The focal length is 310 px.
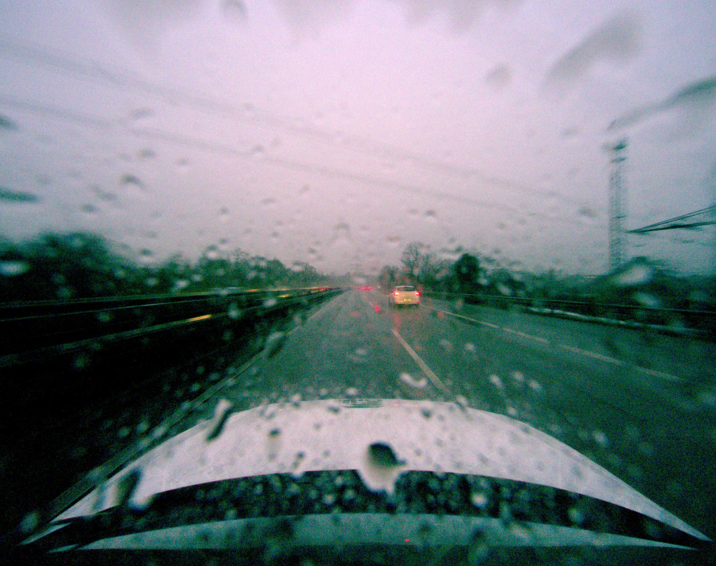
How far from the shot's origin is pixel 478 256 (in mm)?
34405

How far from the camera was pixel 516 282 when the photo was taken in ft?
64.3

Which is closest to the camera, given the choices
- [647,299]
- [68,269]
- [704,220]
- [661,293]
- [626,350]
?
[626,350]

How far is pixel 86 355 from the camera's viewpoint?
12.1 feet

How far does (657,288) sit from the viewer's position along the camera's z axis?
41.8 ft

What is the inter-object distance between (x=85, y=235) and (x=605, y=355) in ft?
108

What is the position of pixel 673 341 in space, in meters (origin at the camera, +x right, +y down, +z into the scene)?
(7.99, 1.46, 7.98)

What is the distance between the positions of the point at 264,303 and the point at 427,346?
9907mm

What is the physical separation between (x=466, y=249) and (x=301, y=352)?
108ft

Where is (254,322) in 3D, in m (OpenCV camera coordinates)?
(-3.64, 1.35, 10.81)

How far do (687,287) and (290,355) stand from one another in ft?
49.1

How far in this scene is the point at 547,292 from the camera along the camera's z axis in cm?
3535

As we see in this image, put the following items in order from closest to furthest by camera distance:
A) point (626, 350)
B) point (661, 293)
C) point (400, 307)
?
point (626, 350) < point (661, 293) < point (400, 307)

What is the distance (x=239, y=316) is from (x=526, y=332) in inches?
344

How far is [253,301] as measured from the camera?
13770 mm

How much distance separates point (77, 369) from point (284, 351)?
3.84 metres

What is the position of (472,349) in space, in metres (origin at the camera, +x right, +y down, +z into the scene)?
(2.63, 1.50, 7.20)

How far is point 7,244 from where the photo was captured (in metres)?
22.5

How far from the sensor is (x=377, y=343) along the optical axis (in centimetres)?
816

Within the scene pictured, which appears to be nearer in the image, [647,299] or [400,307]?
[647,299]

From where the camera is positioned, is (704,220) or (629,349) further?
(704,220)

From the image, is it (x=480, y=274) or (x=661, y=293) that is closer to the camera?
(x=661, y=293)

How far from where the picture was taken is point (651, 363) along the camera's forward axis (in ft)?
18.8
